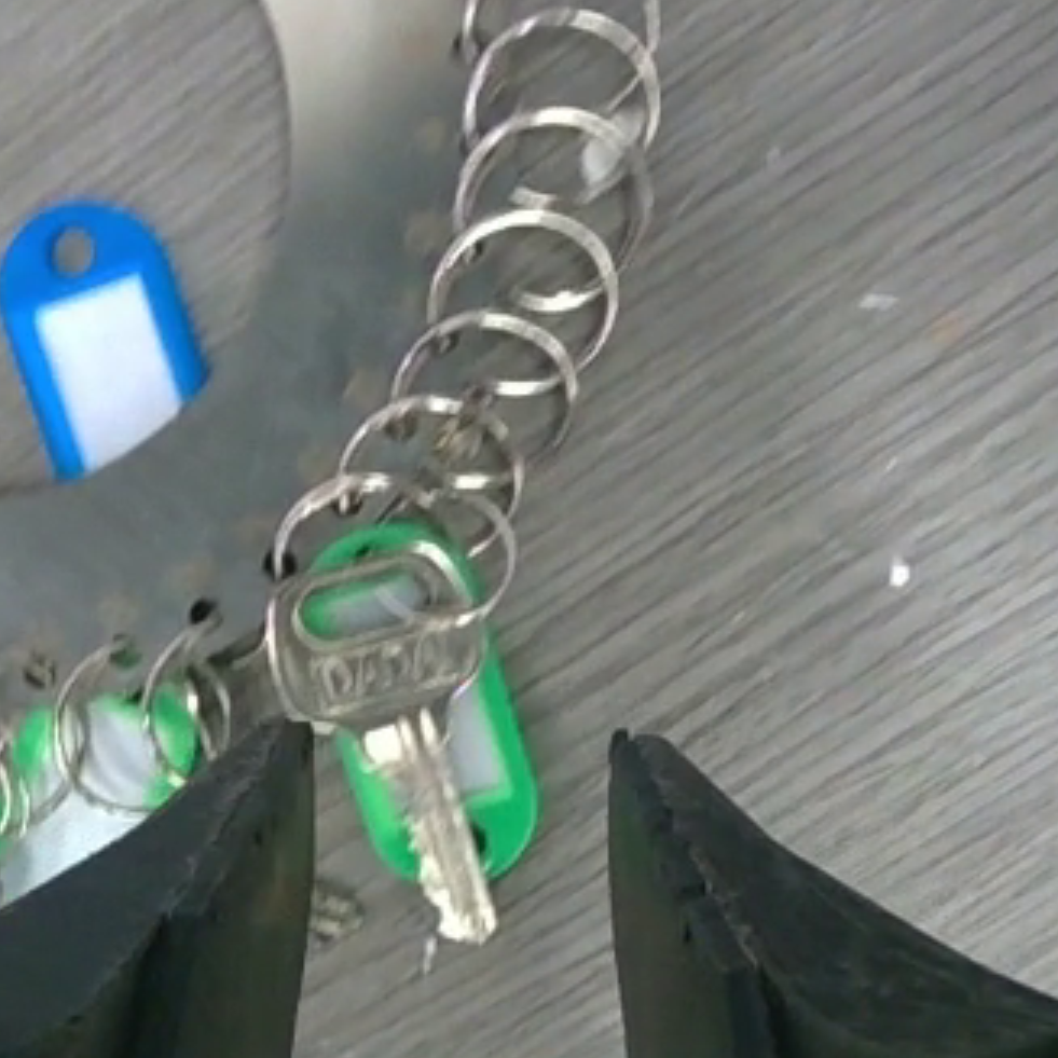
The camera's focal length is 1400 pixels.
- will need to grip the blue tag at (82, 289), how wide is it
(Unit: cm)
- Best guess: 2.2 cm.
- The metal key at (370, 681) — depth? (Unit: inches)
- I'd estimate 6.9 in.
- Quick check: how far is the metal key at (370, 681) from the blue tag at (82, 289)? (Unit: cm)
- Somewhere around 6.0 cm.
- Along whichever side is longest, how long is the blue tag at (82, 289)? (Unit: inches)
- 1.2 in end to end.
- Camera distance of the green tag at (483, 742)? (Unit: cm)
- I'd say 17.7 cm.
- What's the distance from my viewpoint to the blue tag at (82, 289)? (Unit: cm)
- Estimated at 17.2 cm.
